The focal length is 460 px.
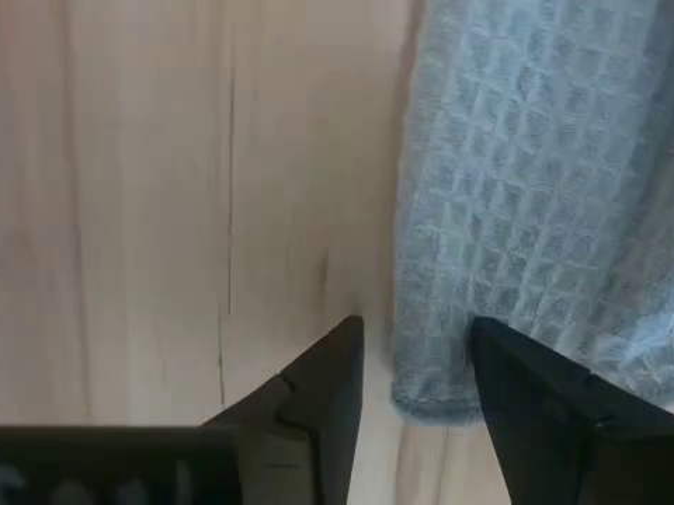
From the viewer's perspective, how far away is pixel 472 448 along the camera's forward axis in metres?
0.119

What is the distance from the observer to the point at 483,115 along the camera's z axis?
0.298 ft

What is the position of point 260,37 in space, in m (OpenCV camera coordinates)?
(-0.014, -0.040, 0.086)

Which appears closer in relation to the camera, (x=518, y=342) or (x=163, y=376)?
(x=518, y=342)

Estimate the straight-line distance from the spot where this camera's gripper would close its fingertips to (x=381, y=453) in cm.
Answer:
3.6

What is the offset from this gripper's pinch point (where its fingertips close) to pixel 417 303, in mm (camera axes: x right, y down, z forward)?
(-2, -8, -7)

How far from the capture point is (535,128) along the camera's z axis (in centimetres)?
9.2

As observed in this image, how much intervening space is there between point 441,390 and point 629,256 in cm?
5.4

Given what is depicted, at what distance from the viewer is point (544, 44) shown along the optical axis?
88 mm

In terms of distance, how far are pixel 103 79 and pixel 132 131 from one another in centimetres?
1.0

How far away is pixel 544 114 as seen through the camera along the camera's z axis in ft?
0.301

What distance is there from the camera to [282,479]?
0.045 metres

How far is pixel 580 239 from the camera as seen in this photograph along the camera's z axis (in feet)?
0.326

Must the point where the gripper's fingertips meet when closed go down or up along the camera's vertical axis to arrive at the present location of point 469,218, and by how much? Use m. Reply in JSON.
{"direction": "up", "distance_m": 0.027}

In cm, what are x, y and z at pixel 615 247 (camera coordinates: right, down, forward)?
(6.5, -0.1, 10.0)

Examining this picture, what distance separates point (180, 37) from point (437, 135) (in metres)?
0.052

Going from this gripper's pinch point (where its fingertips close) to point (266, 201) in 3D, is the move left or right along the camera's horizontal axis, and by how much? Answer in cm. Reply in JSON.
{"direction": "left", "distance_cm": 3.4}

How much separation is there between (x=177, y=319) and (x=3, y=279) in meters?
0.034

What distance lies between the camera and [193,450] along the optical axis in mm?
36

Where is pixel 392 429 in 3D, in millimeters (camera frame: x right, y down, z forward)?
(14, 45, 115)

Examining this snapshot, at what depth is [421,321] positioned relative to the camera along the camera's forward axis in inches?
4.02

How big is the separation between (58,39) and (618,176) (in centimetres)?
11.4

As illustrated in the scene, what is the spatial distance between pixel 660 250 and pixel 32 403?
144mm
